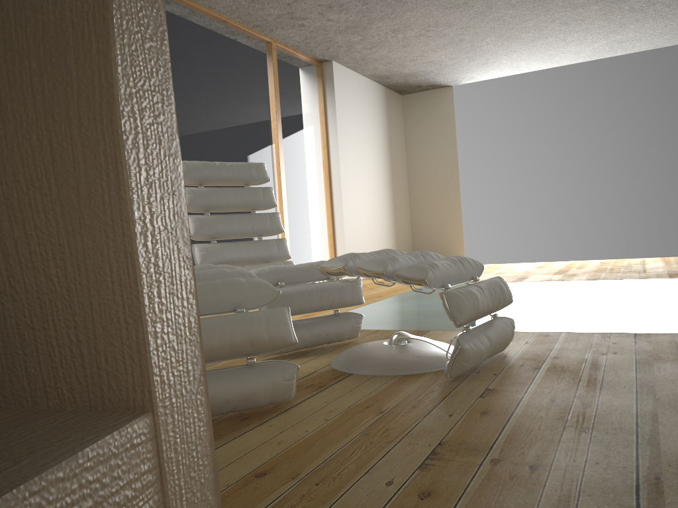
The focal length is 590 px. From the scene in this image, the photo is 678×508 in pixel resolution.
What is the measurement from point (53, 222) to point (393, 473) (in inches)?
44.5

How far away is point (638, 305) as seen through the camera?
3325mm

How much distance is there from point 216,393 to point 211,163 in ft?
5.87

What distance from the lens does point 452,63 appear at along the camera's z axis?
689 centimetres

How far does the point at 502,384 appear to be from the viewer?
1864 millimetres

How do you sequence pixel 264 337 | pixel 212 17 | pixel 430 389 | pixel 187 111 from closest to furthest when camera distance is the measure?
pixel 264 337 → pixel 430 389 → pixel 187 111 → pixel 212 17

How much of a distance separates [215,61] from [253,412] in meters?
3.78

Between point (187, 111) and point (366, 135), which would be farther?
point (366, 135)

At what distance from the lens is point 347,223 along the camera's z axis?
654cm

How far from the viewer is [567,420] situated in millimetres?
1487

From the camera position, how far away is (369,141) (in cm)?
721

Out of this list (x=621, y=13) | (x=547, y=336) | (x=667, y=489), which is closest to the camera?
(x=667, y=489)

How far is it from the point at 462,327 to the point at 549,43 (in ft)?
15.1

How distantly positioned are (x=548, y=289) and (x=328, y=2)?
290cm

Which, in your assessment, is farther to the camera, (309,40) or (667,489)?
(309,40)

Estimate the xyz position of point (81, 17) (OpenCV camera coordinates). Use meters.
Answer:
(-0.10, -0.09, 0.23)

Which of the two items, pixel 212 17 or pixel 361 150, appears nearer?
pixel 212 17

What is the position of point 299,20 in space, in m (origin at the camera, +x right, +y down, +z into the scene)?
(-0.35, -1.92, 5.22)

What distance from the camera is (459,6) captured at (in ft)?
16.9

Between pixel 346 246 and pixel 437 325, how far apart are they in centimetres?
341

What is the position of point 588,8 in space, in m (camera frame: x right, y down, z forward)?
(2.31, -2.10, 5.42)

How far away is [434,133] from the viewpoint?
8.13 meters

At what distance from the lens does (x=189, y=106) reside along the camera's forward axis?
179 inches
